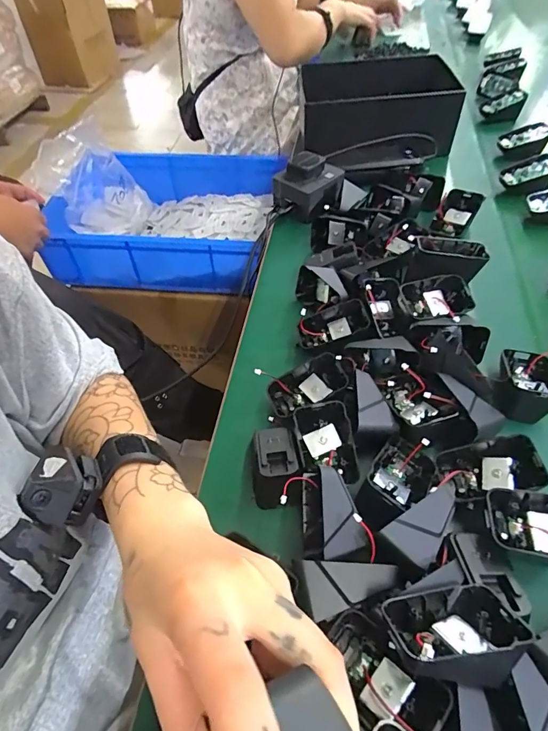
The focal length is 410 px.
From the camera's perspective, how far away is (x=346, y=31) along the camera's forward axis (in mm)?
1107

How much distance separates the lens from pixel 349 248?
0.493 meters

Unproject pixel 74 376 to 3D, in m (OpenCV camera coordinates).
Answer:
(-0.154, 0.010, 0.313)

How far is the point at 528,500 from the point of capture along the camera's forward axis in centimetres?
29.4

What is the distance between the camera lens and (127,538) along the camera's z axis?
8.67 inches

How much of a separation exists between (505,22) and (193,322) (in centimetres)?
126.9

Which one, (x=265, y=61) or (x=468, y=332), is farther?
(x=265, y=61)

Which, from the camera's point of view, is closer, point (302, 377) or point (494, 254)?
point (302, 377)

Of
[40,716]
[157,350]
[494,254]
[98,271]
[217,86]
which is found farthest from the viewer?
[217,86]

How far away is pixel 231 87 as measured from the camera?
1089 millimetres

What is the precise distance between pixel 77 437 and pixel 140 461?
71mm

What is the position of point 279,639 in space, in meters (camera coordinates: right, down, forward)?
(0.002, 0.107, 0.155)

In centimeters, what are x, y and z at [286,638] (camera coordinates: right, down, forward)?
(0.5, 10.7, 15.5)

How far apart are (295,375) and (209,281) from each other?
63.5 centimetres

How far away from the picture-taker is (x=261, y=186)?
116.4 centimetres

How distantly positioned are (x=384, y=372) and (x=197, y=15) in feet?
3.483

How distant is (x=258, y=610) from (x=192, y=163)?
1.221 metres

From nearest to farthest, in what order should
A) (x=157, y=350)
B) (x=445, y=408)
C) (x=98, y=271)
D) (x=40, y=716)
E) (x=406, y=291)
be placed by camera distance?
(x=40, y=716) < (x=445, y=408) < (x=406, y=291) < (x=157, y=350) < (x=98, y=271)

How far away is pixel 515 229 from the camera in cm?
59.4

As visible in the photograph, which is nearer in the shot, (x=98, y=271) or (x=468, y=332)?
(x=468, y=332)

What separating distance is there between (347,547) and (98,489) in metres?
0.171

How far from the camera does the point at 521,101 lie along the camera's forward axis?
2.505 feet

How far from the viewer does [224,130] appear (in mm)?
1145
